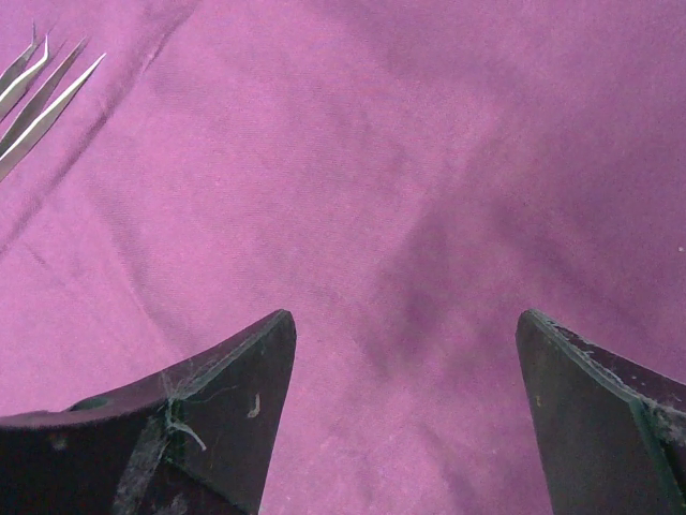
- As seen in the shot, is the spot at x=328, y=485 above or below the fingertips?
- Below.
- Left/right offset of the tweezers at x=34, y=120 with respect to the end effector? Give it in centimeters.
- Left 21.6 cm.
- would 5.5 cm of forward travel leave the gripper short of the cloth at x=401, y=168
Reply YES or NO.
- YES.
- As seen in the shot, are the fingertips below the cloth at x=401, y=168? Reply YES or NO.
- YES.
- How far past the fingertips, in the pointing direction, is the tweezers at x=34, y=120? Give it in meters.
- About 0.152 m.
